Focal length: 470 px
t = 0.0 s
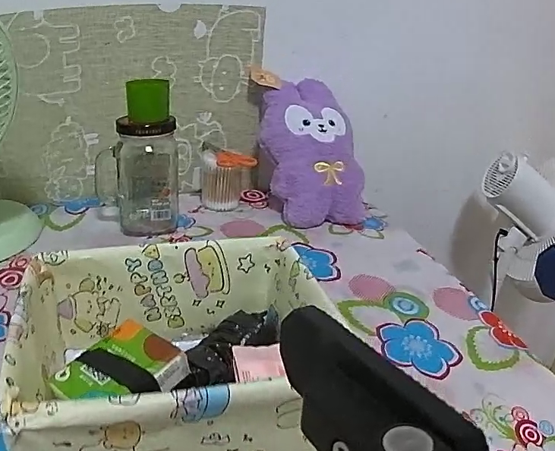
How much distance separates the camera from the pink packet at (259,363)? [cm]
about 32.3 centimeters
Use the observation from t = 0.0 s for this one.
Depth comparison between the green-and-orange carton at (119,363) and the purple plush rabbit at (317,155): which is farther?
the purple plush rabbit
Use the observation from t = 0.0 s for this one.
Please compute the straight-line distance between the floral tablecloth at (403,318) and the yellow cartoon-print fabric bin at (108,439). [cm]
about 32.7 centimeters
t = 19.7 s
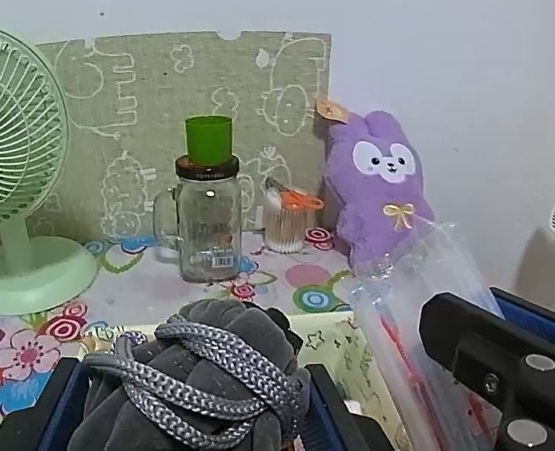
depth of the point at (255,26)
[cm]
about 58.2 centimeters
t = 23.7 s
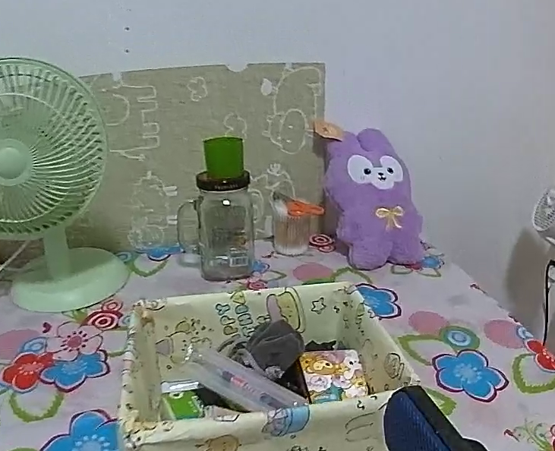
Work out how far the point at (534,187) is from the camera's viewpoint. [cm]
about 89.2 centimeters
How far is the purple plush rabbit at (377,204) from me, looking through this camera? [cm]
about 66.9 centimeters
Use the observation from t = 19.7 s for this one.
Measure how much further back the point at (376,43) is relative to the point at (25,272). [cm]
about 12.6 centimeters
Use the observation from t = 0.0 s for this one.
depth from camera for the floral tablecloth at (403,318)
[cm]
about 45.2 centimeters
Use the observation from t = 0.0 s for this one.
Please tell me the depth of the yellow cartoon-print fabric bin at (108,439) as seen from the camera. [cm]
about 20.1 centimeters
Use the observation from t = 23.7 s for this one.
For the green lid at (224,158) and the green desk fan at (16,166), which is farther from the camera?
the green lid
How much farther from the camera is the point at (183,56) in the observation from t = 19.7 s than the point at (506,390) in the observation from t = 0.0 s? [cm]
21.3 centimeters
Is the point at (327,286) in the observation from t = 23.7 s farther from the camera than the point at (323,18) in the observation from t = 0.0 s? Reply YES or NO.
NO
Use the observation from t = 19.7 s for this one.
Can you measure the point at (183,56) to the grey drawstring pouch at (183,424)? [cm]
about 56.9 centimeters
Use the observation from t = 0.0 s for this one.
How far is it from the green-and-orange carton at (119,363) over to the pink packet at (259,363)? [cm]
about 10.4 centimeters
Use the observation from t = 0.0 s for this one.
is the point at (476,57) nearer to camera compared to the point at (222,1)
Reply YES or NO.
NO
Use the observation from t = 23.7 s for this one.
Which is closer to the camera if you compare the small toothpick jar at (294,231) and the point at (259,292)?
the point at (259,292)
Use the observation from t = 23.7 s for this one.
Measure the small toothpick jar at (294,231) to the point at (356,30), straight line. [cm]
about 34.0 centimeters
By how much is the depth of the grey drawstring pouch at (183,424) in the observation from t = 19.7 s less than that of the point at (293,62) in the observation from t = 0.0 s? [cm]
60.5 centimeters
